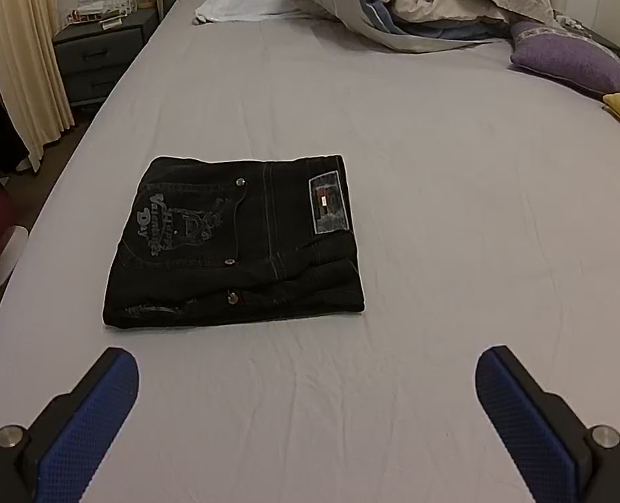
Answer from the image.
[request] Which is nearer to us in this shot, pixel (157,437) or pixel (305,201)?
[reply] Pixel (157,437)
[request] Which is nearer to us in this shot, pixel (169,28) or pixel (31,270)?
[reply] Pixel (31,270)
[request] Which is nearer to us in this shot, pixel (586,23) or pixel (424,263)?
[reply] Pixel (424,263)
[request] Estimate how far from the lens pixel (54,258) is. Report lengths in centimeters.
[reply] Approx. 45.1cm
[request] How far apart, point to point, are pixel (586,23) and pixel (424,263)? Report lengths in centimeters.
[reply] Approx. 273.2cm
[request] need distance pixel (305,201) to pixel (157,437)
Report lengths in centimeters.
[reply] Approx. 30.7cm
